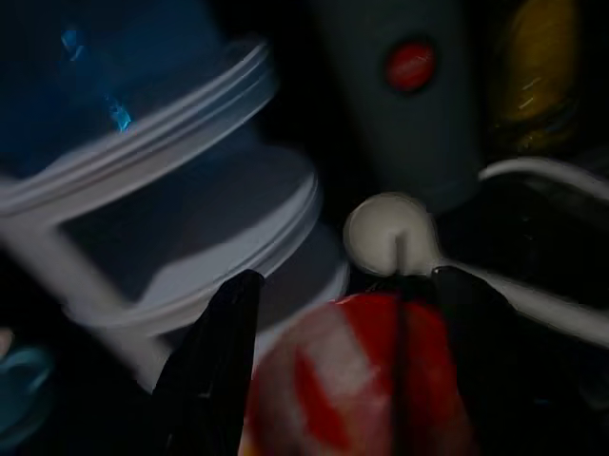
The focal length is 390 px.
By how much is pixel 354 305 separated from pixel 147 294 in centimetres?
13.8

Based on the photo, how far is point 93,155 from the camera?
0.188 m

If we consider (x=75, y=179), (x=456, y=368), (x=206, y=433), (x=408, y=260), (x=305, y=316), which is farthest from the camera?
(x=408, y=260)

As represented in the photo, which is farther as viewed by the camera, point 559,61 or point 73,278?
point 559,61

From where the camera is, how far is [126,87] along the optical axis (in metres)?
0.337

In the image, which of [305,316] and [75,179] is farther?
[305,316]

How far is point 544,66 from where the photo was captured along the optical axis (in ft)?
1.330

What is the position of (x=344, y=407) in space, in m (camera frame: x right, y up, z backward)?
(0.019, -0.092, -0.195)

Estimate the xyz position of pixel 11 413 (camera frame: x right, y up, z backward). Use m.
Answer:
(-0.264, -0.166, -0.339)

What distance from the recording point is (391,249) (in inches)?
13.77

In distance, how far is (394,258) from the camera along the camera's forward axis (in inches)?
13.66

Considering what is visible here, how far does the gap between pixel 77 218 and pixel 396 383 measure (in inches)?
7.86

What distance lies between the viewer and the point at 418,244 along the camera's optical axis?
0.341 metres

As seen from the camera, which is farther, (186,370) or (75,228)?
(75,228)

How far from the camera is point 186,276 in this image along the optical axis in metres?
0.259

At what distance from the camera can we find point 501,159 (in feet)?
1.451

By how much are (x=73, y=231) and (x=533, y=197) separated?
39.5 cm

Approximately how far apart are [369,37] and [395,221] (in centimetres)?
15.7

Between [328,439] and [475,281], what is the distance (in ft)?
0.447

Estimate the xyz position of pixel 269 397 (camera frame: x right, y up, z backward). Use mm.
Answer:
(-21, -95, -213)

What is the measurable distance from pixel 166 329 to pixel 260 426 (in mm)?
93

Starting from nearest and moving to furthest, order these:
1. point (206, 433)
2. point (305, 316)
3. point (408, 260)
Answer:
1. point (206, 433)
2. point (305, 316)
3. point (408, 260)

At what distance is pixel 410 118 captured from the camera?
334 millimetres
